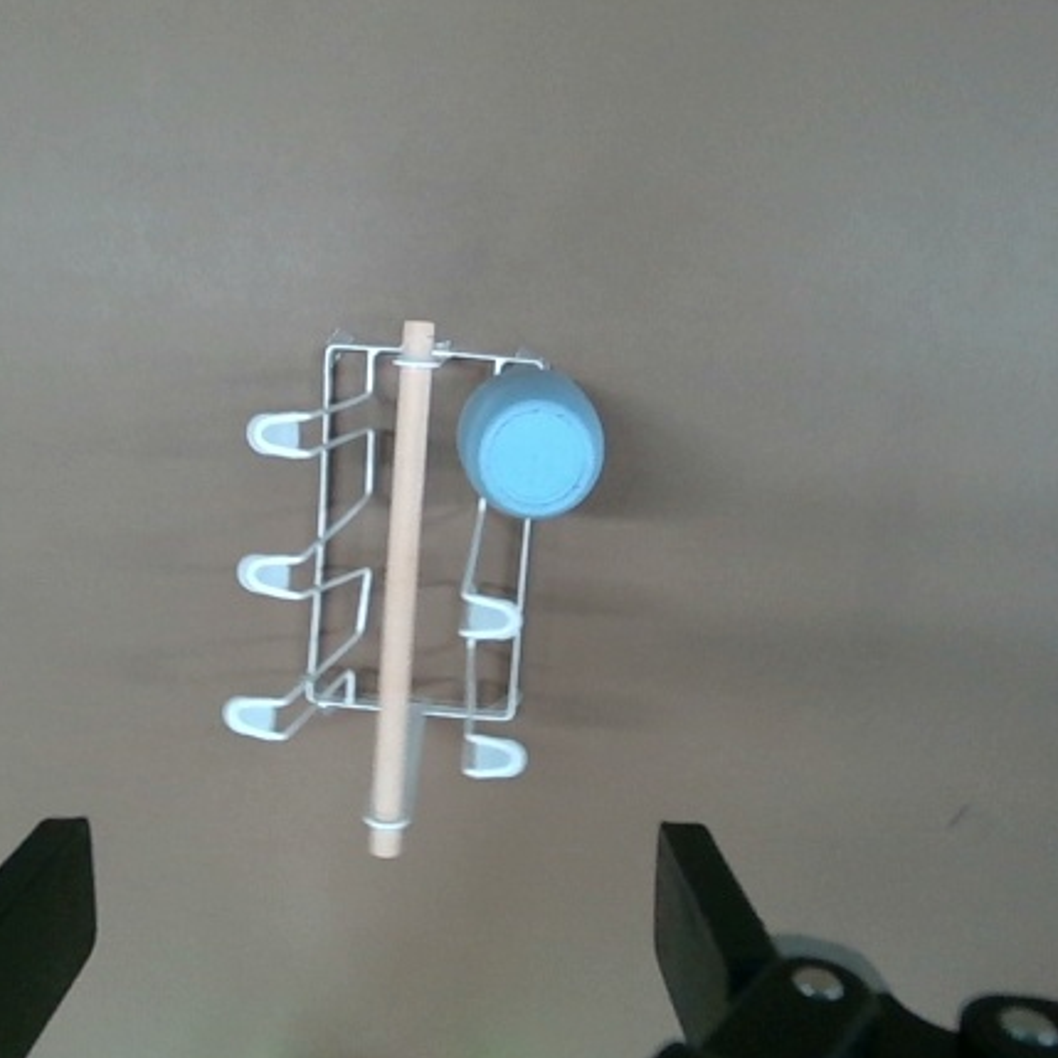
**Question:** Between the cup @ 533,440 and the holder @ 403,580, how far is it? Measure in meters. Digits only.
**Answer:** 0.085

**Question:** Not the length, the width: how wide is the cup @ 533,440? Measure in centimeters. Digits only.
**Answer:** 6.5

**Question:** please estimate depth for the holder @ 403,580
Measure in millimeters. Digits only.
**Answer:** 427

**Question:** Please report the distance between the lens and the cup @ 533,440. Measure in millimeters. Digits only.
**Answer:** 426

